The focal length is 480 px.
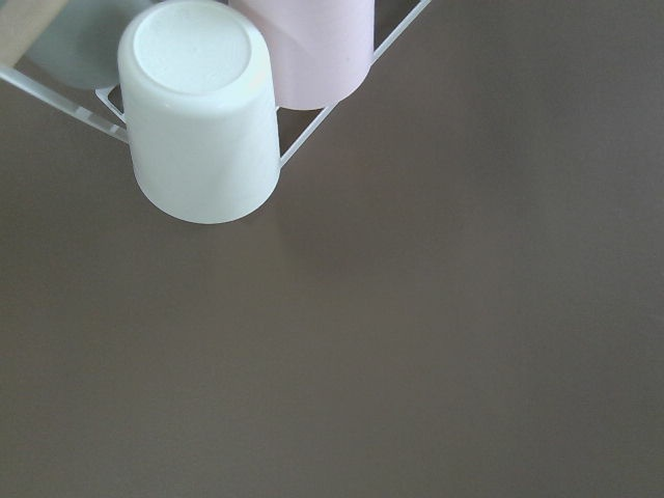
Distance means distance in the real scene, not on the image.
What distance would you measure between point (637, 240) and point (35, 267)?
16.96 inches

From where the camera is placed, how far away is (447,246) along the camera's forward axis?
0.34 meters

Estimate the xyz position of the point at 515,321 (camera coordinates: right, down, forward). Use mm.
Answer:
(127, 48, 335)

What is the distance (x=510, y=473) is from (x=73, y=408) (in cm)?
31.9

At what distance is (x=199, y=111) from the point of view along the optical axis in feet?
0.63

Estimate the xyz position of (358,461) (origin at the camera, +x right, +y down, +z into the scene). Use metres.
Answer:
(0.018, 0.149, 0.343)

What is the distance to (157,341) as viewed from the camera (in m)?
0.35

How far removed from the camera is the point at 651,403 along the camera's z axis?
33.0 cm

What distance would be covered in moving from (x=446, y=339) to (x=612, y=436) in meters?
0.13

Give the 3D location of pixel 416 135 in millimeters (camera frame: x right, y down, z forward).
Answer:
(59, -82, 339)

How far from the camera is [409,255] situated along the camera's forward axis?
340 millimetres

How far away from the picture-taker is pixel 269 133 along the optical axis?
0.23 m

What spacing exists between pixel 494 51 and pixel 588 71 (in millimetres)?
66

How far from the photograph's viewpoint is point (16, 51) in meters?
0.19

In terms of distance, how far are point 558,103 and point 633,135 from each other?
0.181 ft

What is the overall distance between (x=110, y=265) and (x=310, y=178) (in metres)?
0.16

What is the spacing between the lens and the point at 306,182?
344 mm

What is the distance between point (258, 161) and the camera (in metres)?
0.23
